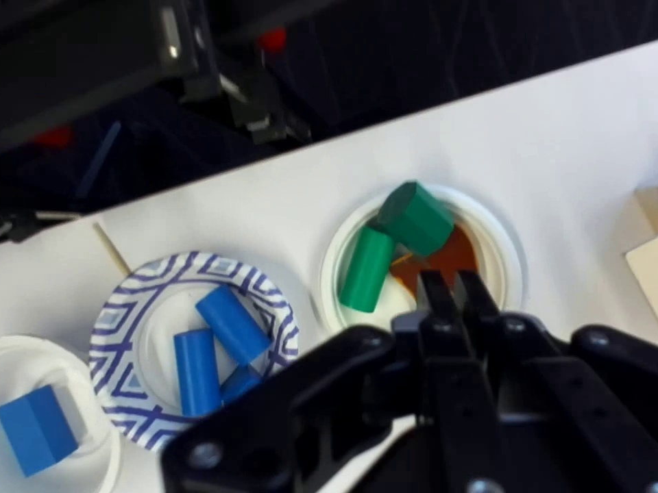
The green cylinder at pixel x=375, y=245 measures 0.03 m across.
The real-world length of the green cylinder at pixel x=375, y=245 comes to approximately 0.06 m.
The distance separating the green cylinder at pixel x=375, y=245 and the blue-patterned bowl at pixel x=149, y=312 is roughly 0.18 m.
